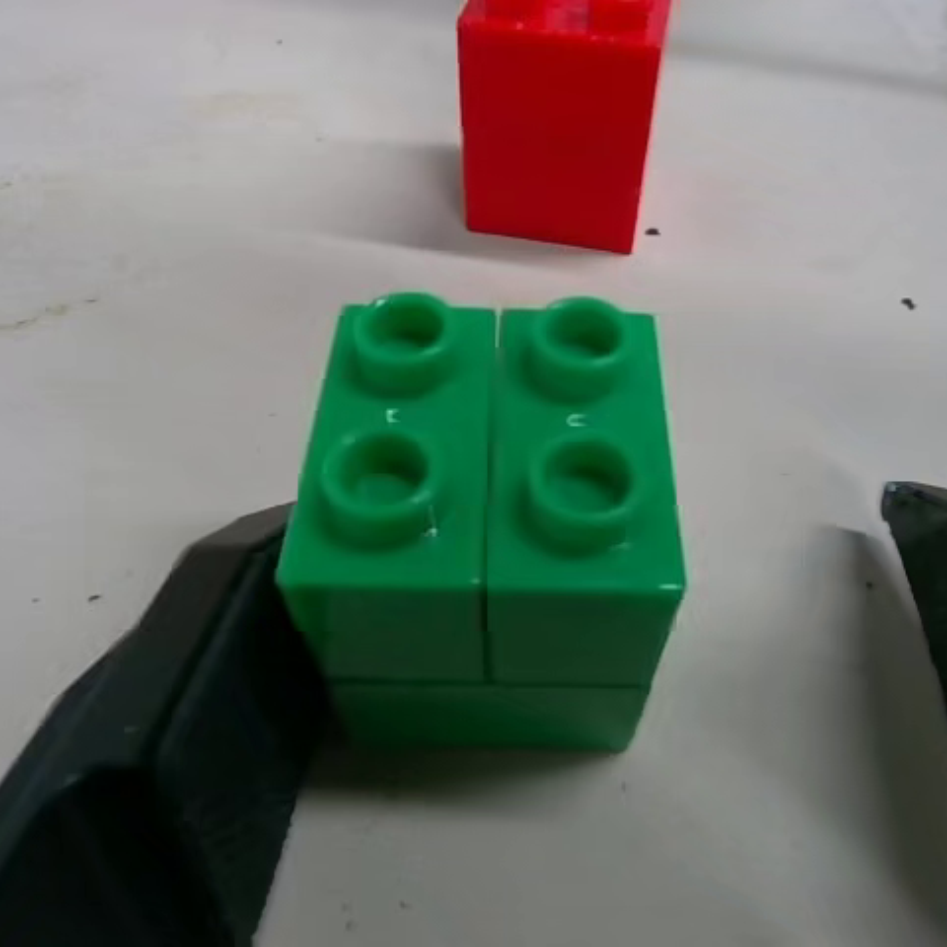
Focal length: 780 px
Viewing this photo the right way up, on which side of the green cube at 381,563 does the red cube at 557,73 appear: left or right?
right

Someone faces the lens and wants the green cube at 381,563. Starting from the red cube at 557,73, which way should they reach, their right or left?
right

